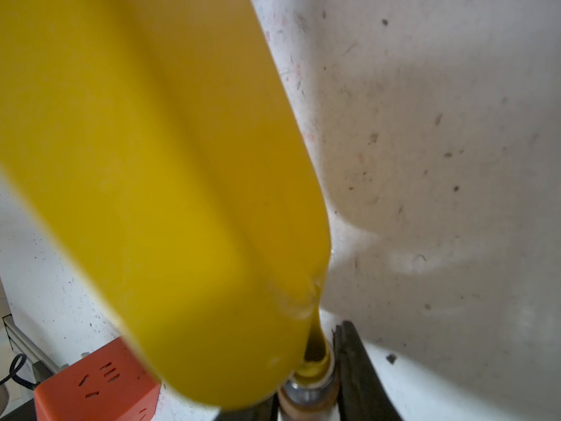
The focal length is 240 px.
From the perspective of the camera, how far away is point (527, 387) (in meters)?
0.068

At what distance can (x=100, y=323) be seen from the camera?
0.265 metres

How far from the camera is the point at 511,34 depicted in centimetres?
5.4

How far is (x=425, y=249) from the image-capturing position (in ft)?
0.252

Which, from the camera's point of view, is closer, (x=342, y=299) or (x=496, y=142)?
(x=496, y=142)

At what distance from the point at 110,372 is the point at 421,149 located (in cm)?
28.1

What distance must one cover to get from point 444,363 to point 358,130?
0.085 m

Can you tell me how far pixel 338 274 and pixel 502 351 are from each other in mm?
57

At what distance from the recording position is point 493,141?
6.1 centimetres

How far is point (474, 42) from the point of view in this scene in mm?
59

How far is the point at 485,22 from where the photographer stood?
56mm

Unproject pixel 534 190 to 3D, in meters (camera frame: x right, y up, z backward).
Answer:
(0.070, 0.005, -0.058)

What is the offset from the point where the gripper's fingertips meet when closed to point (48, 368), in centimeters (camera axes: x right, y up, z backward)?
(-37.2, -18.3, -32.0)

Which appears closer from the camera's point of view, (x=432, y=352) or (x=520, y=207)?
(x=520, y=207)

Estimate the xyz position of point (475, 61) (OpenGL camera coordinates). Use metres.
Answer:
(0.054, 0.038, -0.059)

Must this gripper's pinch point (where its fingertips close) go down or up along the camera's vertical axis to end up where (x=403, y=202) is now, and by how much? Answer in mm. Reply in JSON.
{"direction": "up", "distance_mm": 51}

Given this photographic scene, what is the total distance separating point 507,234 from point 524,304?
0.021 meters

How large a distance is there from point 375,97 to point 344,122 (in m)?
0.013

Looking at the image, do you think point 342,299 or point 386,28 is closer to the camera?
point 386,28

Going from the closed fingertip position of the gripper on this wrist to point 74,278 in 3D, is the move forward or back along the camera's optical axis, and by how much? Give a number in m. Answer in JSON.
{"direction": "forward", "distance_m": 0.181}

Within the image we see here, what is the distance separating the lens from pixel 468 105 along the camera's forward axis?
0.204 ft

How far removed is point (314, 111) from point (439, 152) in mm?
45

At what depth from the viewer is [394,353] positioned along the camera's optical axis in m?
0.092

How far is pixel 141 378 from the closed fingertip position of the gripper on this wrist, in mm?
199

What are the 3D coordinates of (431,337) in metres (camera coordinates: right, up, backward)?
(0.056, -0.044, -0.082)
